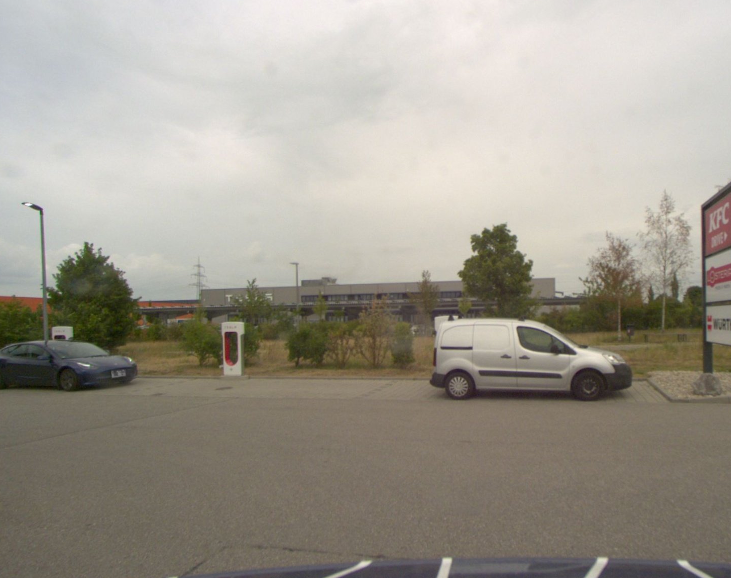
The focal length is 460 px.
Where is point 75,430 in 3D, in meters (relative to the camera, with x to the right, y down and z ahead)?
(-5.01, 2.58, 9.16)

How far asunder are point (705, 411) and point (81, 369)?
51.9ft

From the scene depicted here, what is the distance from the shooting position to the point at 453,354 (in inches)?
383

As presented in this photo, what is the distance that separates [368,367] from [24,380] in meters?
9.88

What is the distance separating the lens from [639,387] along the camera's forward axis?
1042 cm

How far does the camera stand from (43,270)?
1888cm

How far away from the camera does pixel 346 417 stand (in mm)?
8949

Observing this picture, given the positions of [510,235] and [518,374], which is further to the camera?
[510,235]

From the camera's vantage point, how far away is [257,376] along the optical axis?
53.3 ft

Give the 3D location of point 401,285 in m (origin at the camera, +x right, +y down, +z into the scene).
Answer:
(7.14, -0.56, 80.33)

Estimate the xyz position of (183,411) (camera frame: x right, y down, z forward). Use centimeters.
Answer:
(-380, 271, 1077)

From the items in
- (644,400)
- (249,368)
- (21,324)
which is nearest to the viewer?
(644,400)

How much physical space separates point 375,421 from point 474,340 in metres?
2.88

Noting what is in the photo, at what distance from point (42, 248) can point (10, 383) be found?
545 cm

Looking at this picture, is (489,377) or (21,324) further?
(21,324)

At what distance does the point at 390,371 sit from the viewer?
1544cm

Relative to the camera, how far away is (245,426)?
8.59m

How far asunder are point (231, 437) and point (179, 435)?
92 centimetres

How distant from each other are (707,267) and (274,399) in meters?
11.1

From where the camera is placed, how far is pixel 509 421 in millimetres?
7793

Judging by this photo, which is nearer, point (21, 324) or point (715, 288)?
point (715, 288)

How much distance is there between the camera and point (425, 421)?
825cm

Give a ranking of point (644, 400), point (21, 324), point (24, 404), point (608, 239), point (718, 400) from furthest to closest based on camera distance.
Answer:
point (608, 239)
point (21, 324)
point (24, 404)
point (644, 400)
point (718, 400)
